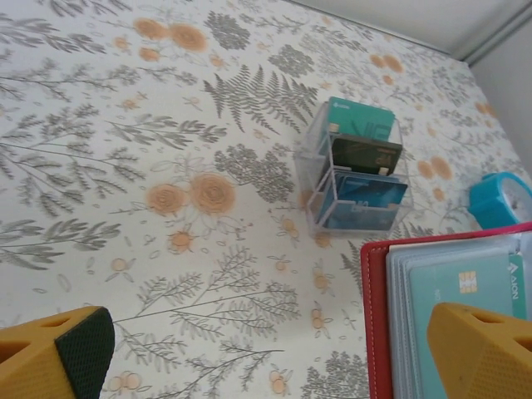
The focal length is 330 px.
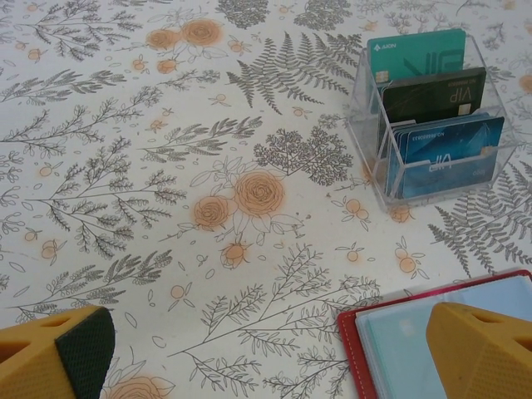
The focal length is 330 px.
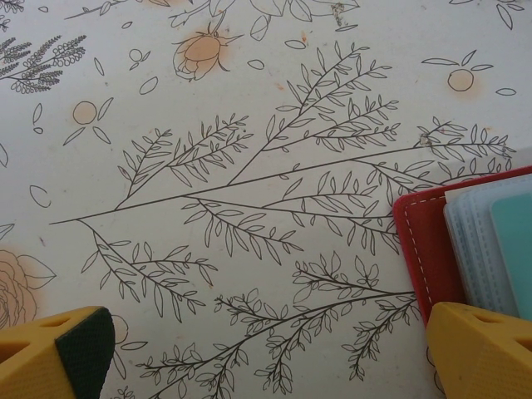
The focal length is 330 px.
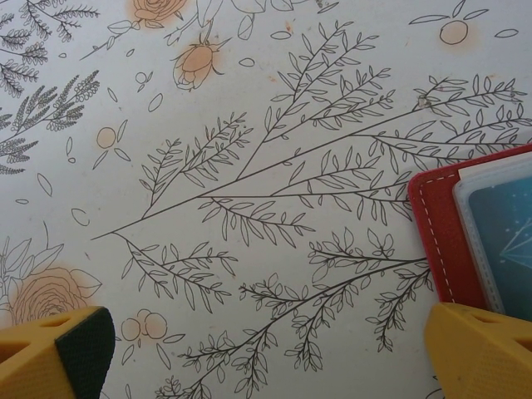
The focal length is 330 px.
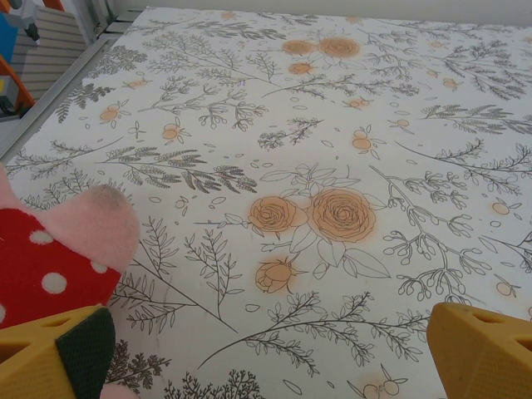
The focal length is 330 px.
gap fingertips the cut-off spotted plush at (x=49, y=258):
87 mm
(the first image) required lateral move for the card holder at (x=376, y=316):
Right
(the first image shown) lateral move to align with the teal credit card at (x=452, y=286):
Right 94 mm
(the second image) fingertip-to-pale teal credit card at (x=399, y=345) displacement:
Right 88 mm, down 109 mm and forward 85 mm
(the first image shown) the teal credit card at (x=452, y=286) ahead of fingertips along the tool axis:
62 mm
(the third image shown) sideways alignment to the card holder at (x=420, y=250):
Right 46 mm
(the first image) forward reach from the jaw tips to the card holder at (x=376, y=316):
60 mm
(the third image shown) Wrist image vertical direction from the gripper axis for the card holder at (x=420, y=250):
Up
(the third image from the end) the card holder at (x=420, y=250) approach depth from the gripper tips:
14 mm
